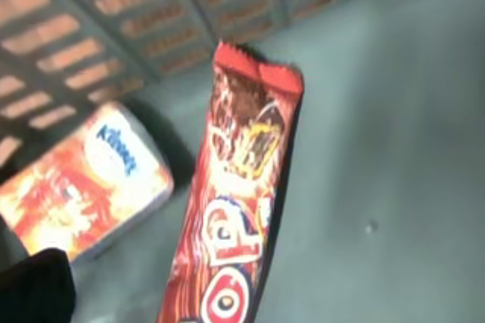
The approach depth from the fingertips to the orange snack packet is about 0.121 m.
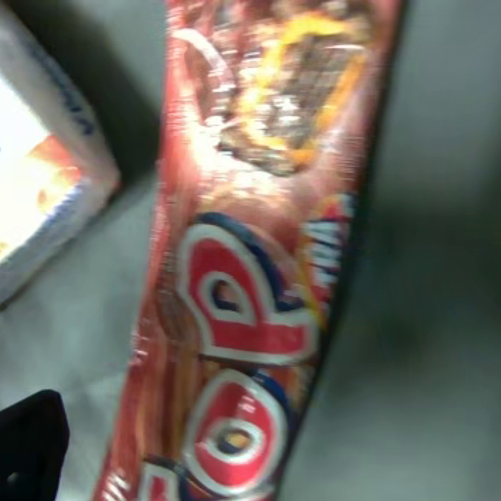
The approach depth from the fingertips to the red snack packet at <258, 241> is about 0.012 m.
